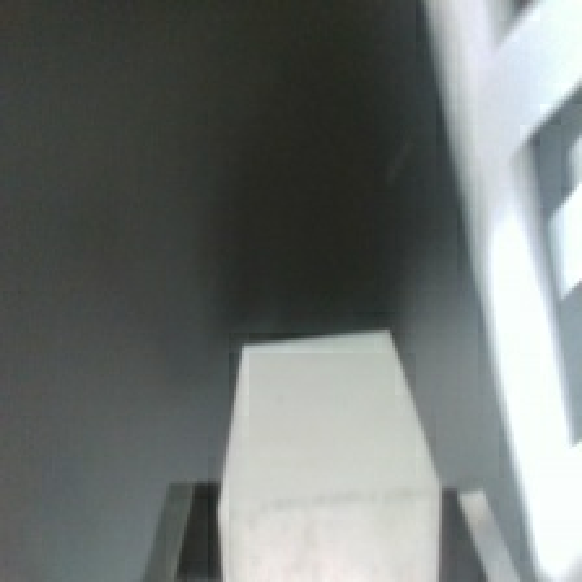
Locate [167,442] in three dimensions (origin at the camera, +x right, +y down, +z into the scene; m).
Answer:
(-0.031, 0.022, 0.101)

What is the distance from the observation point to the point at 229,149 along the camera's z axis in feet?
0.29

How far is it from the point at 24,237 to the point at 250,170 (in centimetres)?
5.0

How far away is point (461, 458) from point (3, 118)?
113 mm

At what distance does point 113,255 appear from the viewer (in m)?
0.09

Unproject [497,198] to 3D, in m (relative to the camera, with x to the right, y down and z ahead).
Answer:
(0.044, -0.011, 0.090)

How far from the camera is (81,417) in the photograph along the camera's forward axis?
9.9 centimetres

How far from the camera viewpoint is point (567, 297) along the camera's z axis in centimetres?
9.5

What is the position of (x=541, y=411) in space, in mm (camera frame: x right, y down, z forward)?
(60, 17, 100)

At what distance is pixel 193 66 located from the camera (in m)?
0.09

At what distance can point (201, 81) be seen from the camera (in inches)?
3.36

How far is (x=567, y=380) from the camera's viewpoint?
0.324ft

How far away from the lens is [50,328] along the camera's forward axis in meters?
0.10

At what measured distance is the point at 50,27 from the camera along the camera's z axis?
82mm

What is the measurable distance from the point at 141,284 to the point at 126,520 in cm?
3.7

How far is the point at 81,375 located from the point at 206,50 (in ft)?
0.17

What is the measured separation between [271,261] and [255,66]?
0.02 meters
